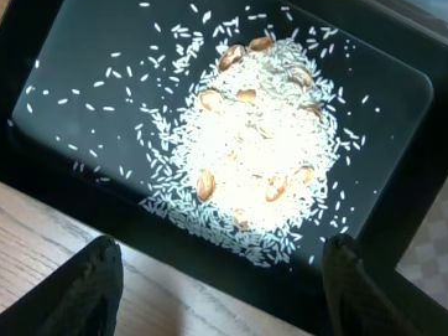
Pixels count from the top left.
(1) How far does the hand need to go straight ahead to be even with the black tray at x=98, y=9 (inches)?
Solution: 7.7
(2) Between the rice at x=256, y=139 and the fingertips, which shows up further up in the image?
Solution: The rice at x=256, y=139.
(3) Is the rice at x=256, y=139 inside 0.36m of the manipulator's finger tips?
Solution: Yes.
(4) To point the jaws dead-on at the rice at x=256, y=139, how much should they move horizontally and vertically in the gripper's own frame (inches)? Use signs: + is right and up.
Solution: (1.0, -2.4)
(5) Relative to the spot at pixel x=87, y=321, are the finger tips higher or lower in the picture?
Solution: Higher.
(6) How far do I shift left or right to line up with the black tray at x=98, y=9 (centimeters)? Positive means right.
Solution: -7.8
